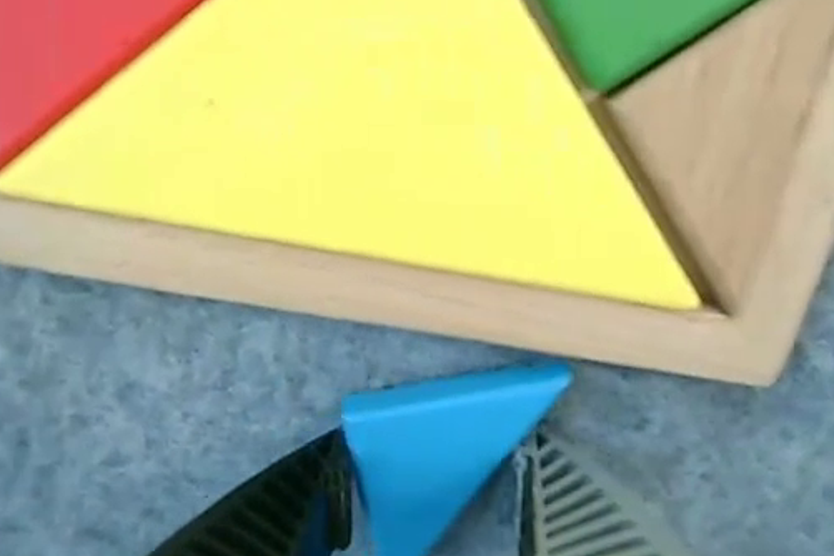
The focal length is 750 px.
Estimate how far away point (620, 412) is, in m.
0.112
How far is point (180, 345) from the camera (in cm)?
11.0
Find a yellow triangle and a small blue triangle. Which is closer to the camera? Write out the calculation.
Yellow triangle: at (363, 130), depth ≈ 8.6 cm
Small blue triangle: at (436, 430), depth ≈ 10.7 cm
Comparison: 8.6 < 10.7
Answer: yellow triangle
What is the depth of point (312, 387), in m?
0.112
